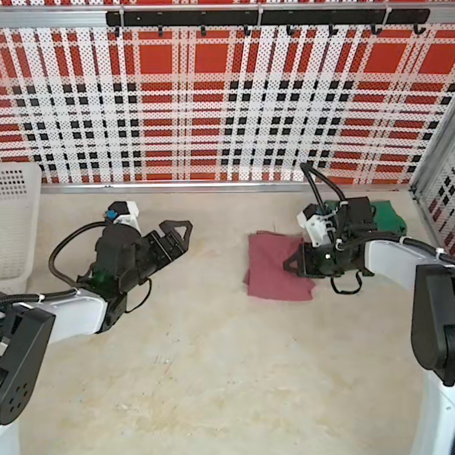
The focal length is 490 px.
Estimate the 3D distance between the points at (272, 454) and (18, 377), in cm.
52.2
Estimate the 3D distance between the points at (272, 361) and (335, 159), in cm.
57.2
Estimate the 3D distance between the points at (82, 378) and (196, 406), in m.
0.22
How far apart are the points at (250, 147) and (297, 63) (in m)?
0.26
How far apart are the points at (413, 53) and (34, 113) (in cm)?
82.2
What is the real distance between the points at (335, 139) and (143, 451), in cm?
82.9
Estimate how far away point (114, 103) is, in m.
1.10
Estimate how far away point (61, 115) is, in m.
1.13
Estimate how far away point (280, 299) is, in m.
1.03
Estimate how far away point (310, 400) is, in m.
0.89
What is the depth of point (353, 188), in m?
1.26
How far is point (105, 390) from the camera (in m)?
0.90
